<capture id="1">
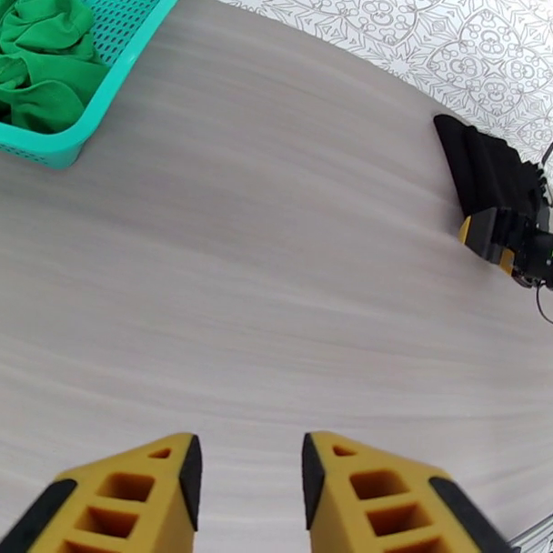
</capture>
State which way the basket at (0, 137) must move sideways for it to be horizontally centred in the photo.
right
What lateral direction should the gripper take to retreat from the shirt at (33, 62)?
right
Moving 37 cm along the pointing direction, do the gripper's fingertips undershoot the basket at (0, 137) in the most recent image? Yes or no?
No
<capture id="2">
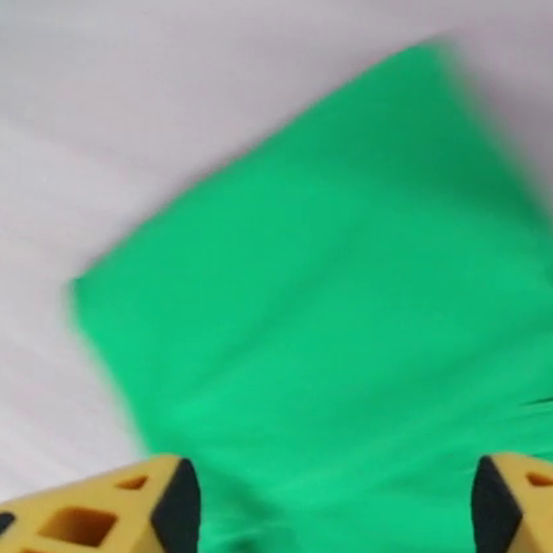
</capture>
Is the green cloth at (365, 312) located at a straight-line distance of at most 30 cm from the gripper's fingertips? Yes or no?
Yes
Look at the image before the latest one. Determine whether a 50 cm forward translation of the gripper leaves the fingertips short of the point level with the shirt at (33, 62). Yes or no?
No
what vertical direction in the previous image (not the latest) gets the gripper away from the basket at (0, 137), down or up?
down
